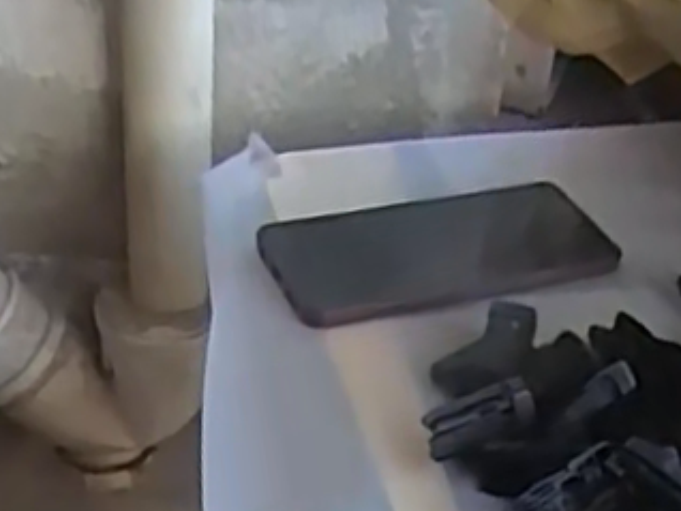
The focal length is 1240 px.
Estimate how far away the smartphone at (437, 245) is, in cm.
60.0
